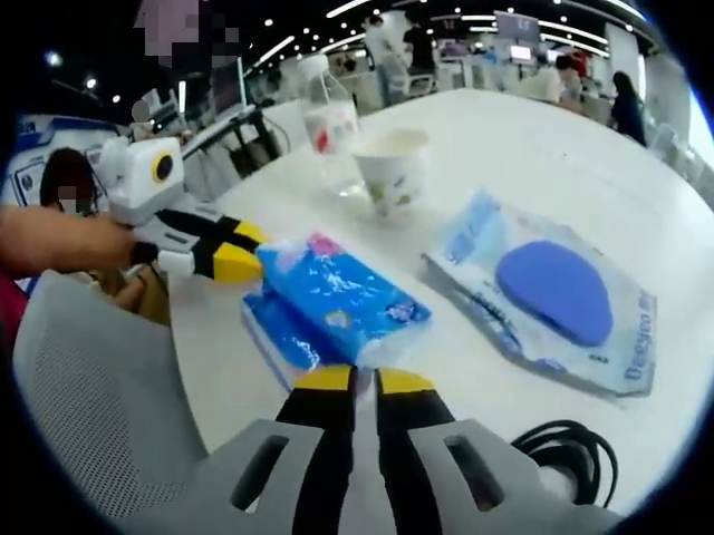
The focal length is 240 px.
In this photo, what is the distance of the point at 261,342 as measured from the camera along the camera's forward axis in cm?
17.1

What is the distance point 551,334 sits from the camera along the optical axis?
0.12m

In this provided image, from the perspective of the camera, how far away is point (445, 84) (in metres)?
2.57

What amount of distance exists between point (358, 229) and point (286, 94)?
5.28 metres

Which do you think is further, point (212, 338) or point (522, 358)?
point (212, 338)

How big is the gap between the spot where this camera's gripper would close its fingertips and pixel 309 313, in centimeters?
5.4

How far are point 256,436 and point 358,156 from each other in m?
0.19

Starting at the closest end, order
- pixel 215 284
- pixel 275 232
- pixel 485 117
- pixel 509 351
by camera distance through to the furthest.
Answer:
1. pixel 509 351
2. pixel 215 284
3. pixel 275 232
4. pixel 485 117

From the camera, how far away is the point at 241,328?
189 mm

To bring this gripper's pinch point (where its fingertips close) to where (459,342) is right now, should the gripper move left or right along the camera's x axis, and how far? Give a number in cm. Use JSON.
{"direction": "right", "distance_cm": 5.3}

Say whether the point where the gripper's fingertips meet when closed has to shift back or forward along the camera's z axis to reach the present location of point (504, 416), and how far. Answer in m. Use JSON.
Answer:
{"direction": "back", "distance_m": 0.028}

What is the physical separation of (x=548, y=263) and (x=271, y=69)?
553.7 cm

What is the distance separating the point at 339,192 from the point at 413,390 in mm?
265

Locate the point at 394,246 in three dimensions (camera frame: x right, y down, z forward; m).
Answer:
(0.030, -0.015, 0.214)

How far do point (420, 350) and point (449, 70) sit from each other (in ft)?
12.56

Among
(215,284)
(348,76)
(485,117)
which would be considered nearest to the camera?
(215,284)

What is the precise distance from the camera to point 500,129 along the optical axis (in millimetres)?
369

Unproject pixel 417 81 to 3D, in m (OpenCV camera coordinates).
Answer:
(0.673, -2.182, 2.179)

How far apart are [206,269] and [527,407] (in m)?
0.25

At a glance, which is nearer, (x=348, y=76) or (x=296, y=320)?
(x=296, y=320)

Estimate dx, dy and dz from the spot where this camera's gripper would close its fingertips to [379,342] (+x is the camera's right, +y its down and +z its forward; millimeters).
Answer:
(-1, -10, 3)

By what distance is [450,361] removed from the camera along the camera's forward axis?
13.4 centimetres

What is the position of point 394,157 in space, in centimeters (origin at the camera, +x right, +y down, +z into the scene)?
(2.6, -8.3, 17.2)

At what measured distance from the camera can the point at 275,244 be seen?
0.20m

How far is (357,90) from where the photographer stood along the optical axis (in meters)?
3.87

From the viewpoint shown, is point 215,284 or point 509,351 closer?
point 509,351

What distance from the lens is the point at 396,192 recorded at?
0.638 feet
